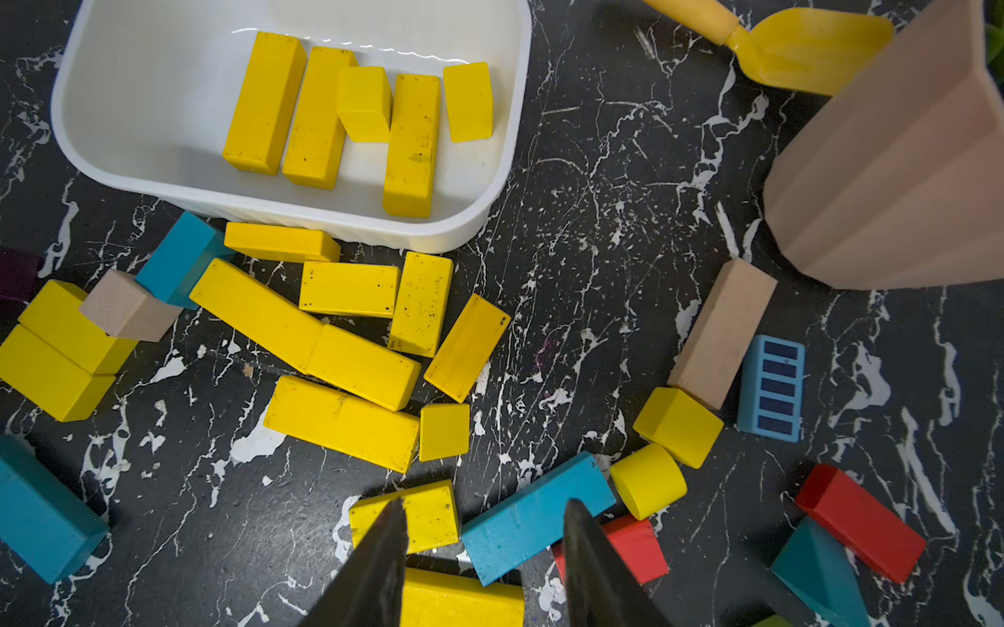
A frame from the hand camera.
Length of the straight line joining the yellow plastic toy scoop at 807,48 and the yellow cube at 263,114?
15 in
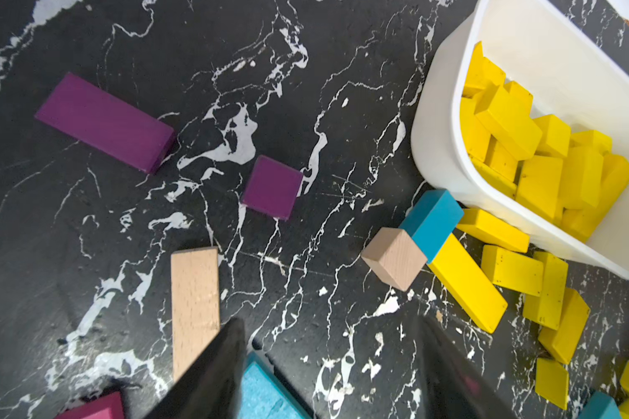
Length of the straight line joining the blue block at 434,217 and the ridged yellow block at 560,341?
7 in
